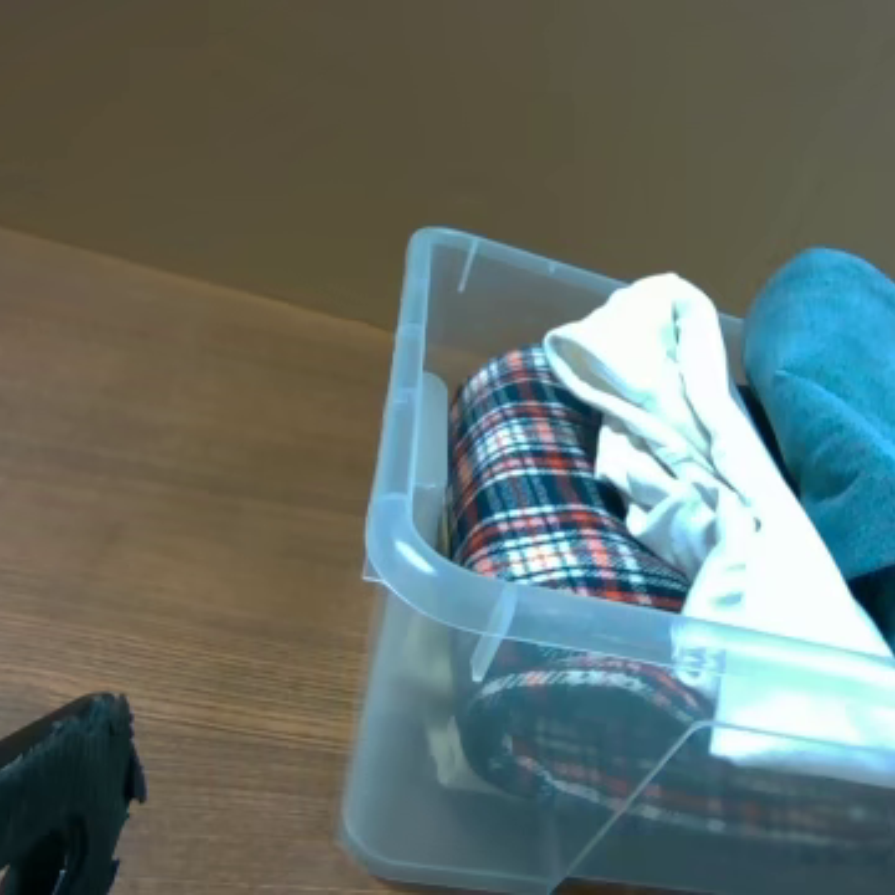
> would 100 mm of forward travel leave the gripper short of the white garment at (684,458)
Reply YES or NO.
YES
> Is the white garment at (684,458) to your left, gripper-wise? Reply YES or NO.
NO
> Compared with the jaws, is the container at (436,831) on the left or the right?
left
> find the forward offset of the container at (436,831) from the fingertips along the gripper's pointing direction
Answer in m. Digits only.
0.097
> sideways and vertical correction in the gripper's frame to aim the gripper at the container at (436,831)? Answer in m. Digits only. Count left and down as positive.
0.028, 0.138
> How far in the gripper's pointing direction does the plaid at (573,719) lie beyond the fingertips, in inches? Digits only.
3.4
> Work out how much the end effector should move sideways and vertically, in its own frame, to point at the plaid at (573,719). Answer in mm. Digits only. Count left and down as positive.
-12, 83
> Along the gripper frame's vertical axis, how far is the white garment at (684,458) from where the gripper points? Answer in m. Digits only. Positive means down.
0.065
